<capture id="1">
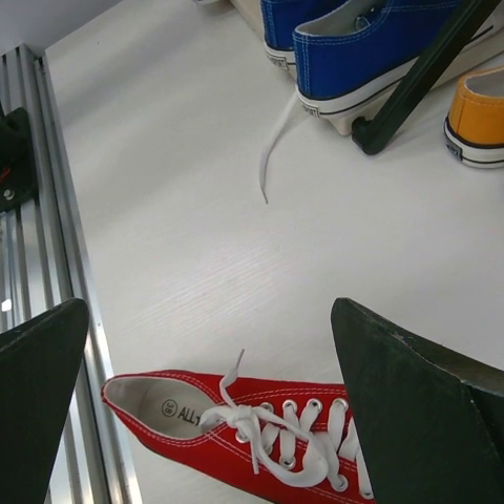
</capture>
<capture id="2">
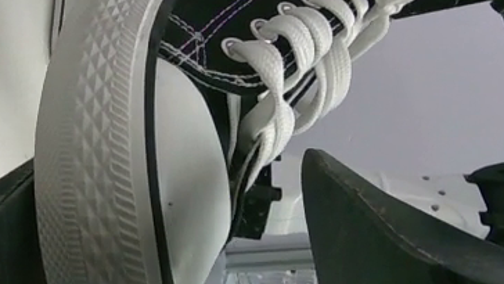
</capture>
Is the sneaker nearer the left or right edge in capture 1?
Right

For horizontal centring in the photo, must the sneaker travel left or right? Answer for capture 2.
Right

